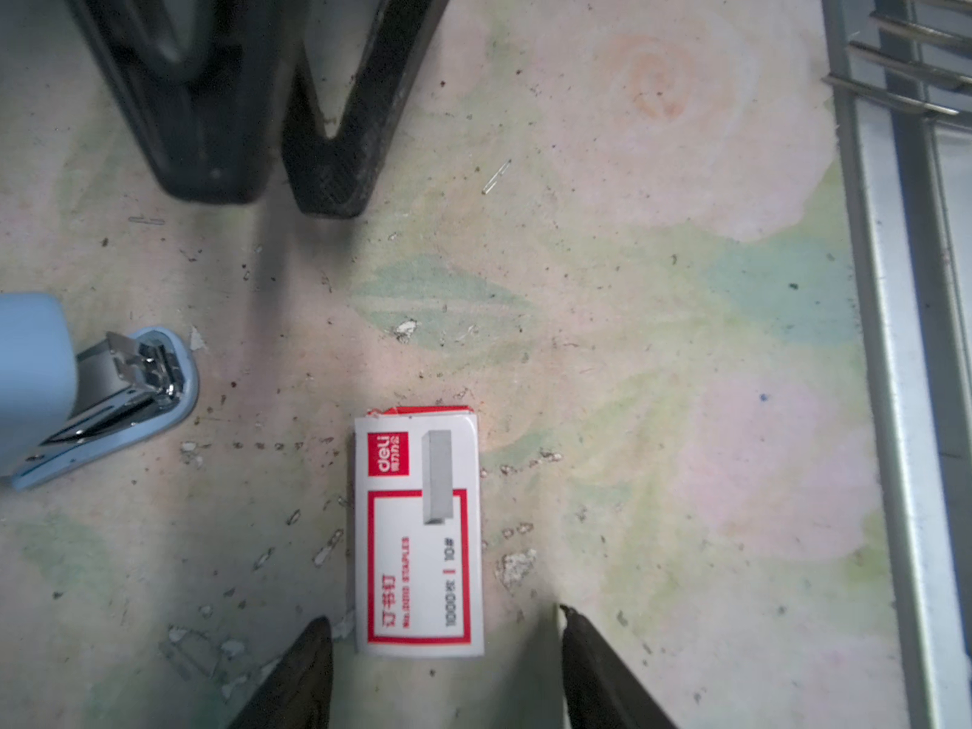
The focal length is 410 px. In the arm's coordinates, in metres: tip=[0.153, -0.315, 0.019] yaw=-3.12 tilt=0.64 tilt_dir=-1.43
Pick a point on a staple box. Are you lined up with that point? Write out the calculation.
Staple box: pixel (419, 536)
Going straight down, the gripper lands at: (440, 635)
Offset right in the picture: about -0.005 m
Offset up in the picture: about 0.021 m
Picture right, in the arm's axes = (cos(yaw), sin(yaw)) = (cos(-3.12), sin(-3.12)) = (-1.000, -0.022)
Picture up, in the arm's axes = (-sin(yaw), cos(yaw)) = (0.022, -1.000)
Move = offset right * picture right + offset up * picture up = -0.005 * (-1.000, -0.022) + 0.021 * (0.022, -1.000) = (0.005, -0.021) m
New position = tip + move = (0.153, -0.315) + (0.005, -0.021) = (0.158, -0.336) m
Length of the move = sqrt(0.005^2 + (-0.021)^2) = 0.022 m
Lined up (within 0.02 m)? 0.022 >= 0.02, so no
